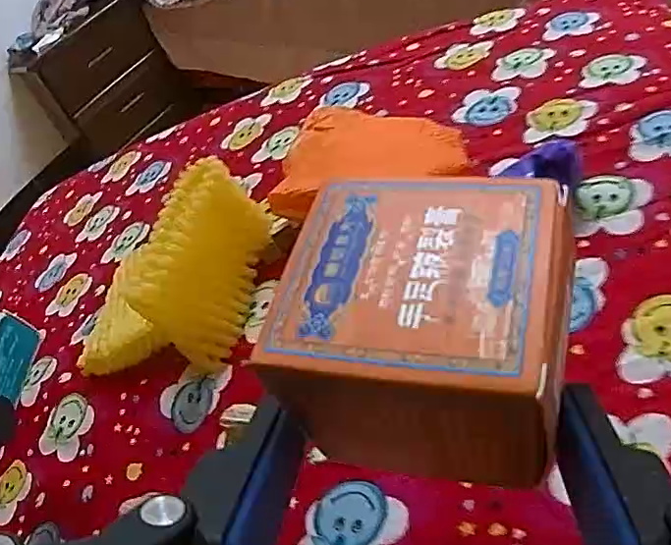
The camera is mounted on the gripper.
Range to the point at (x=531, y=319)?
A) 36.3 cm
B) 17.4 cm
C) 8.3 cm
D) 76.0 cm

C

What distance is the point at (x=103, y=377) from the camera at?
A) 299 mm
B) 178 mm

A

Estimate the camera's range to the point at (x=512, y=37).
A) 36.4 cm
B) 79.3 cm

A

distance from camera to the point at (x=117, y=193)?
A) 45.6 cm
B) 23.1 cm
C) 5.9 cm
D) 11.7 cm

A

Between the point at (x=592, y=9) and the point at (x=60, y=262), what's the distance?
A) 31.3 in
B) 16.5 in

B

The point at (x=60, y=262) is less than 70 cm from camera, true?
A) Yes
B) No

A

